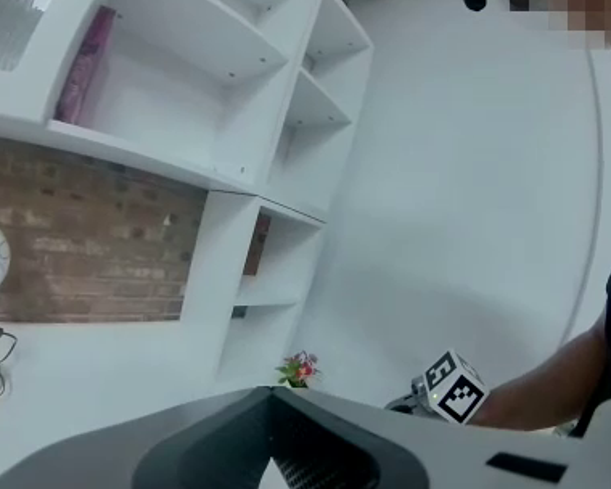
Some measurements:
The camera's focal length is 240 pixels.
Q: How far back from the lens is the surface at (349,349)? I need it in meters.
A: 0.832 m
Q: What's the z-distance of the surface at (399,185) from the camera? I need it in meters.
A: 0.828 m
Q: Find which of the surface at (288,346) and the surface at (123,227) lies farther from the camera.
A: the surface at (288,346)
Q: i need the depth for the surface at (103,145)
I need it in meters.
A: 0.291 m
Q: Can you estimate how far the surface at (349,349) is from the surface at (399,185)? I need it in meters.
A: 0.604 m
Q: Tell me how far into the scene the surface at (282,224) sits, measured from the camera. I need it in meters.
A: 0.859 m
Q: Could you tell me how far apart the surface at (369,69) and the surface at (123,227) really are? I need it in meters.
A: 0.937 m
Q: Using depth, how far is the surface at (282,224) from the surface at (103,145)? I need it in meters.
A: 0.619 m
